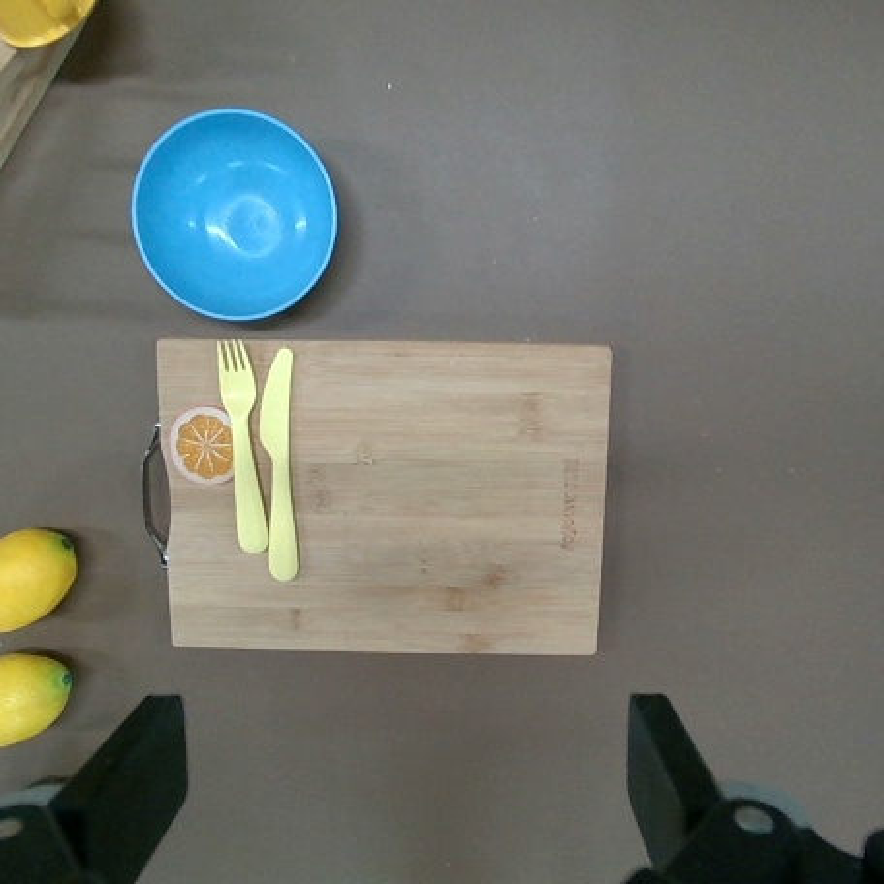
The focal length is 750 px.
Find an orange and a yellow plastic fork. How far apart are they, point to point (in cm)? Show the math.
Orange: at (202, 446), depth ≈ 54.7 cm
Yellow plastic fork: at (237, 378), depth ≈ 53.8 cm
Difference in the image plane ≈ 5.6 cm
Depth difference = 54.7 - 53.8 = 0.9 cm
Distance = sqrt(difference in the image plane^2 + depth difference^2) = sqrt(5.6^2 + 0.9^2) = 5.7 cm
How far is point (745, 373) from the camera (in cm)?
55.4
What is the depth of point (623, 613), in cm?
58.3
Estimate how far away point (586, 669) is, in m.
0.590
